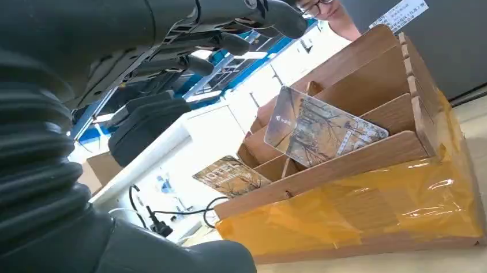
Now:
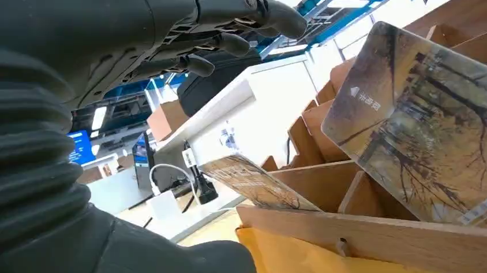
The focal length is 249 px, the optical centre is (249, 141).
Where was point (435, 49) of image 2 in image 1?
[307, 97]
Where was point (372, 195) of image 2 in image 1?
[296, 169]
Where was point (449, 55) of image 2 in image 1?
[311, 99]
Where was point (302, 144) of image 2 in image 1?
[247, 161]
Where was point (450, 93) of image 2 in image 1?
[315, 113]
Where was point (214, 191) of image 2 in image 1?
[168, 227]
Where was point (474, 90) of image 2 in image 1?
[322, 111]
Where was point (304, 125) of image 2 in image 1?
[246, 148]
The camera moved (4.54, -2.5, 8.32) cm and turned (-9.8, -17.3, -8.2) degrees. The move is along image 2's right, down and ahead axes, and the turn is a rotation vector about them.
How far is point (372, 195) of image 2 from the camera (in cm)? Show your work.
Same point in image 1: (296, 169)
Lens distortion: small
Corrected for the turn = (296, 169) rotated by (9.8, 17.3, 8.2) degrees = (379, 140)
Shift in y = 140 - 195 = -55 px
Pixels from centre = 140 - 141 = -1 px
Depth = (focal length × move down - pixels from centre × move ahead) / shift = (249 × (-2.5) - (-1) × 8.32) / (-55) = (-622.5 - (-8.32)) / (-55) = -614.18 / (-55) = 11.2 cm
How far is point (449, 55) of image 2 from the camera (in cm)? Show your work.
Same point in image 1: (311, 99)
Lens distortion: small
Corrected for the turn = (311, 99) rotated by (9.8, 17.3, 8.2) degrees = (416, 61)
Shift in x = 416 - 449 = -33 px
Pixels from centre = 416 - 249 = 167 px
Depth = (focal length × move right - pixels from centre × move ahead) / shift = (249 × 4.54 - 167 × 8.32) / (-33) = (1130.46 - 1389.44) / (-33) = -258.98 / (-33) = 7.8 cm
